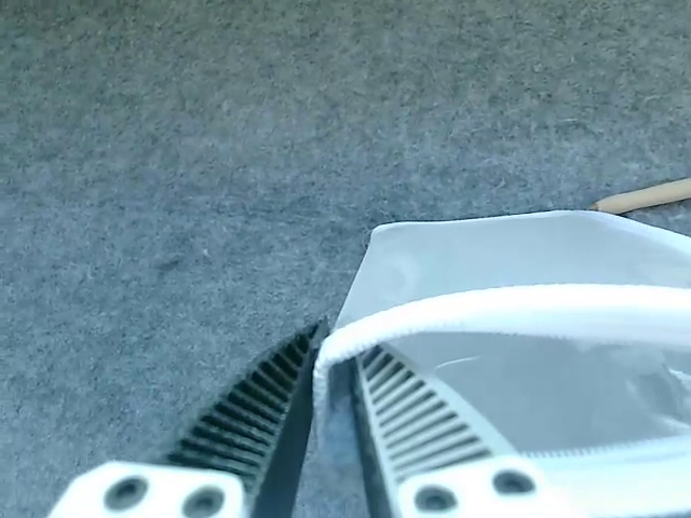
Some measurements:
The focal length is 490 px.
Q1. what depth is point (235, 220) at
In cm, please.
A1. ~30 centimetres.

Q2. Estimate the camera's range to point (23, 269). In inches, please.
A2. ~12 inches.

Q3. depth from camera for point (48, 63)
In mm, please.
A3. ~356 millimetres.

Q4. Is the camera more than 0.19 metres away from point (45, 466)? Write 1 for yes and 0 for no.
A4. 1

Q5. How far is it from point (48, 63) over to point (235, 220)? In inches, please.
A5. ~8 inches.

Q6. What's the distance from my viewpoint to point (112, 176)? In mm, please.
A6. ~322 millimetres.

